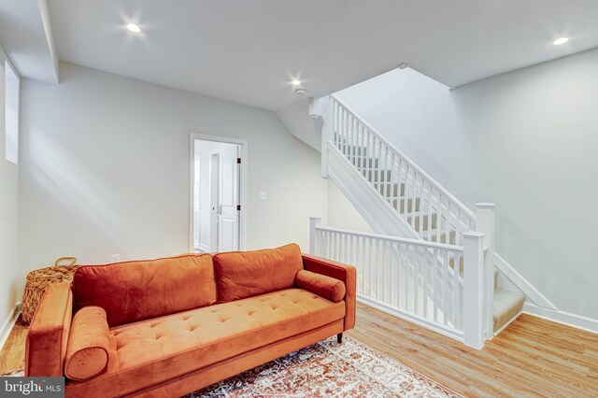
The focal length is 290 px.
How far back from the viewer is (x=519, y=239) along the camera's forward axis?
318 cm

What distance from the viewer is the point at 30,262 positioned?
2889mm

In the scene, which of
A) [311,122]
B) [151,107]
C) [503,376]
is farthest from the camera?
[311,122]

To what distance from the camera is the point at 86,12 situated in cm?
217

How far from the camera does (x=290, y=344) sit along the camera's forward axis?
2.02m

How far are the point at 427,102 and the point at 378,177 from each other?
1.42m

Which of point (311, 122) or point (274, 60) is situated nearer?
point (274, 60)

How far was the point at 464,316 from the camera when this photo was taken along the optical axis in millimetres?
2404

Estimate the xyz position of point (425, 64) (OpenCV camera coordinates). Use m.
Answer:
(1.31, -1.38, 2.99)

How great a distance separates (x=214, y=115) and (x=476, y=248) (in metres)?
3.56

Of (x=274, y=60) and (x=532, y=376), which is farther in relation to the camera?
(x=274, y=60)

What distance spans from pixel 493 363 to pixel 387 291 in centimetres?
196

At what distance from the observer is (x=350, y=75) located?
3.26 meters

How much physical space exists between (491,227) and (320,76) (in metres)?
2.31

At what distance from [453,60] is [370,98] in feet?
6.61

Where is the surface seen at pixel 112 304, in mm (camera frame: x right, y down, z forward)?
(-1188, 670, 1845)

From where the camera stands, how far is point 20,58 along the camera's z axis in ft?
7.97

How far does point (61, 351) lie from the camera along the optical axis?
1305mm

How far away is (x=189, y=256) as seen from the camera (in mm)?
2225

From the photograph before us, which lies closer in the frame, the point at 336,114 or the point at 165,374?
the point at 165,374

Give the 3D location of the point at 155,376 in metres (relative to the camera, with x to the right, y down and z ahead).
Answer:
(-0.74, 0.91, 1.48)

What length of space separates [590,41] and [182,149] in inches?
173

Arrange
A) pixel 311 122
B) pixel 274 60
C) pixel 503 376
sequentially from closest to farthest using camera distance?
pixel 503 376
pixel 274 60
pixel 311 122
